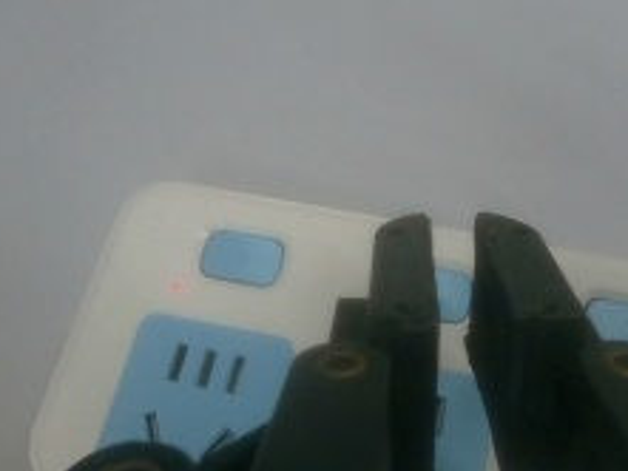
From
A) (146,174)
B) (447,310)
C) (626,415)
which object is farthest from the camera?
(146,174)

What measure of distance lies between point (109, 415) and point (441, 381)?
0.068 m

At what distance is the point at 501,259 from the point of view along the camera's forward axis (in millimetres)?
84

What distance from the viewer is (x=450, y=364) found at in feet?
0.411

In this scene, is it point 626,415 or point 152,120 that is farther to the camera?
point 152,120

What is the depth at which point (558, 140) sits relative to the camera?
17.2 centimetres

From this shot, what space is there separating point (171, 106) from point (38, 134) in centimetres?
4.0

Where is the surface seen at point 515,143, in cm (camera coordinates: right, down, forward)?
(5.9, -2.7, 17.4)

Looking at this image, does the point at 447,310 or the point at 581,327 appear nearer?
the point at 581,327

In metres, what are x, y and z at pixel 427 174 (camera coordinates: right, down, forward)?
(0.033, -0.017, 0.174)

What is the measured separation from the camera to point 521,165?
17.1 cm

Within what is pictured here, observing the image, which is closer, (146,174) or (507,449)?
(507,449)

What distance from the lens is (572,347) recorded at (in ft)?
0.233

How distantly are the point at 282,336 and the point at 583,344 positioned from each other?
2.90 inches

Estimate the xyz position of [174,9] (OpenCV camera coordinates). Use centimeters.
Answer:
(-4.5, -7.4, 20.8)

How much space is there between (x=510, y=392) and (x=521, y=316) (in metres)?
0.010

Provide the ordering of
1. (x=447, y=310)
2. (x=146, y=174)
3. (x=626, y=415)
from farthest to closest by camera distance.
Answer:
1. (x=146, y=174)
2. (x=447, y=310)
3. (x=626, y=415)

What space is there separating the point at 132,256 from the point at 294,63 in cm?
8.3

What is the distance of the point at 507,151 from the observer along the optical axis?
6.82 inches

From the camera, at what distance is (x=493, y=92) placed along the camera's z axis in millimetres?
181

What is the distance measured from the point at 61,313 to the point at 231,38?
9.7 cm

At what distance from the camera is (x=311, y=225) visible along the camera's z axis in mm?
141

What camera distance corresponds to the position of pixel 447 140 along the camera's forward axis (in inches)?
6.98
